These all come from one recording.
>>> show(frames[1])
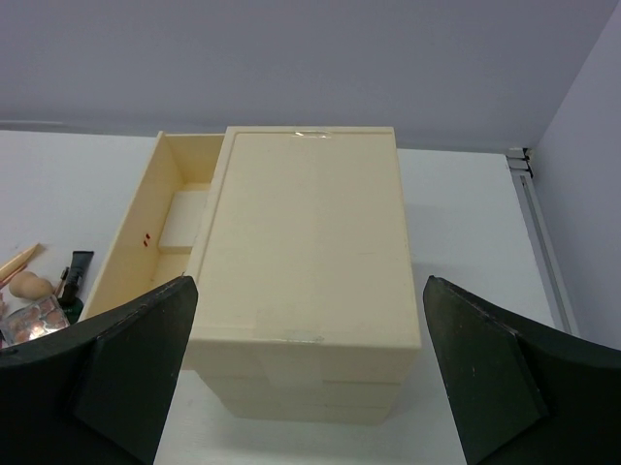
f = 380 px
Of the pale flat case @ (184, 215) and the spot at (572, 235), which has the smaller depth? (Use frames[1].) The pale flat case @ (184, 215).
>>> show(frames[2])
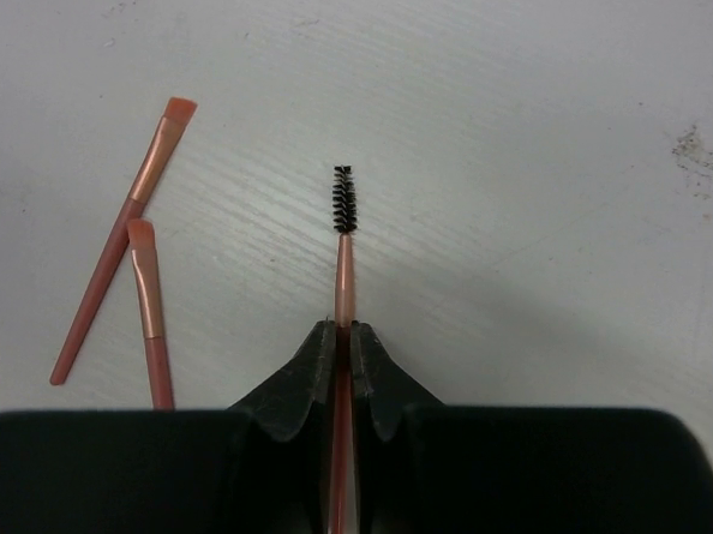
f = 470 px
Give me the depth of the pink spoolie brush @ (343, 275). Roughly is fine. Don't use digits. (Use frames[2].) One hundred fifty-one millimetres.
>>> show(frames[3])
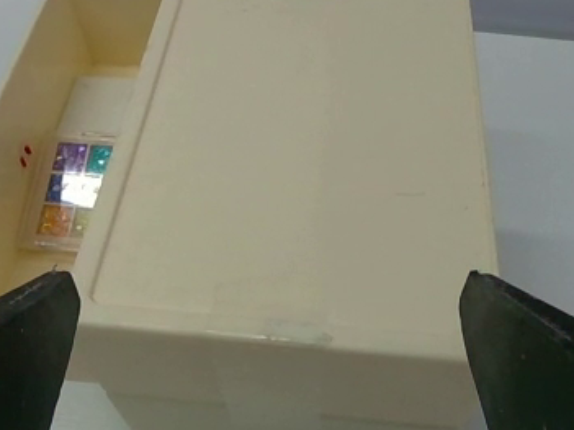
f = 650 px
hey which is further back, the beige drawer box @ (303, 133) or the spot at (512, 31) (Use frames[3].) The spot at (512, 31).
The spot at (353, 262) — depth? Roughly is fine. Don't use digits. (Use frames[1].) Two hundred eighty-four millimetres.
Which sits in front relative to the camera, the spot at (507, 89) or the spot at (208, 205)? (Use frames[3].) The spot at (208, 205).
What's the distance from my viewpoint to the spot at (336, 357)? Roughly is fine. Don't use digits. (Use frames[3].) Two hundred forty-two millimetres.
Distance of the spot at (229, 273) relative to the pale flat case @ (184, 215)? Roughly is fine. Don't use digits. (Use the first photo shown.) One hundred thirty-seven millimetres.
